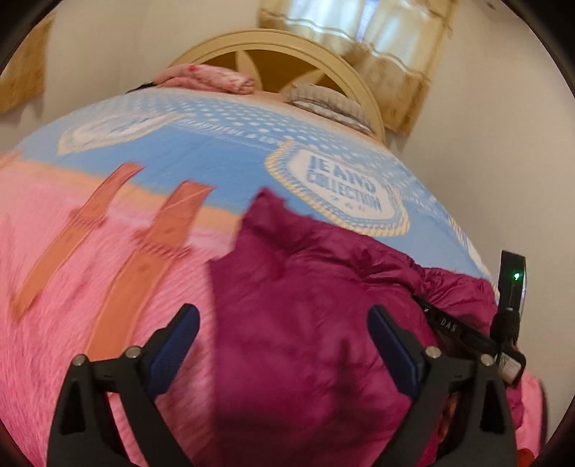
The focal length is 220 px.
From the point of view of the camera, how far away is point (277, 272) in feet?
0.60

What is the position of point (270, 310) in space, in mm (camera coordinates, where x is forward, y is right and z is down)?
(149, -7, 46)

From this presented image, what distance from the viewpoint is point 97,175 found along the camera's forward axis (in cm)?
22.6

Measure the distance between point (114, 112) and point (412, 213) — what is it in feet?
2.92

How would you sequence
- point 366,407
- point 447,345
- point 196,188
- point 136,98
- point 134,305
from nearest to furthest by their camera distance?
point 366,407 < point 134,305 < point 447,345 < point 196,188 < point 136,98

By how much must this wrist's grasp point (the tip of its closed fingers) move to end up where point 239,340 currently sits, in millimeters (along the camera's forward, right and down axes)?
(-1, -26, 27)

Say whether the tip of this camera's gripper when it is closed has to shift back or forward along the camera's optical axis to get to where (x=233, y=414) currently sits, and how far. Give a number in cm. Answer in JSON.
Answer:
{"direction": "back", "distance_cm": 3.1}

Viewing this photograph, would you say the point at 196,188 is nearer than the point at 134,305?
No

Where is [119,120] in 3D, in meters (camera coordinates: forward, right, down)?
(0.386, -0.421, -0.325)

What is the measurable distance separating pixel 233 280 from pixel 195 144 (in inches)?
12.67

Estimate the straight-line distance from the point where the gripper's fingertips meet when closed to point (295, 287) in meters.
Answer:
0.04

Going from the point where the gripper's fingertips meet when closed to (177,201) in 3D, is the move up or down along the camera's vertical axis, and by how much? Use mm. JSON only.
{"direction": "up", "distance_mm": 86}

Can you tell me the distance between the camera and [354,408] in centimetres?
11.1

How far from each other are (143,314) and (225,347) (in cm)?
7.0

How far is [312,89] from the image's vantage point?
1.13m

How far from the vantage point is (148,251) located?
0.18 metres

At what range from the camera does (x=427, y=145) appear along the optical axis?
1448 mm

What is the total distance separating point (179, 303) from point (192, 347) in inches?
1.51

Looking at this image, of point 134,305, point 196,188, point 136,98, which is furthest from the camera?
point 136,98

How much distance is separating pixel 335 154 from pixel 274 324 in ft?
1.83

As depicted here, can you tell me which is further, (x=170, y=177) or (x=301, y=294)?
(x=170, y=177)

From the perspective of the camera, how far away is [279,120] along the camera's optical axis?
680mm

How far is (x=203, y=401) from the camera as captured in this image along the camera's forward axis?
10.7 centimetres

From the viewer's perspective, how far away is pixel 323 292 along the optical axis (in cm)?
17.2

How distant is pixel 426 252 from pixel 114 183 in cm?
52.9

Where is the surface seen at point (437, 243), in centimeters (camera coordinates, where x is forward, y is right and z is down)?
(39.6, 34.8, -0.2)
